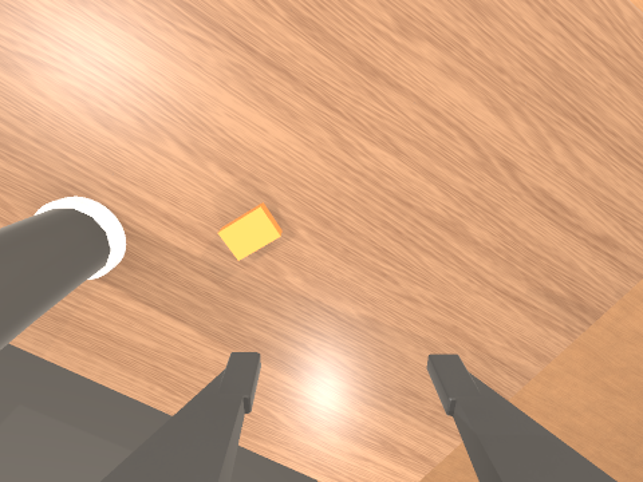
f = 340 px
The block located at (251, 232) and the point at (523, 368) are 15 in apart.
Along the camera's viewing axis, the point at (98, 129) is 13 in out.
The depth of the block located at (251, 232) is 14 in.
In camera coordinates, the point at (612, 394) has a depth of 50 in.
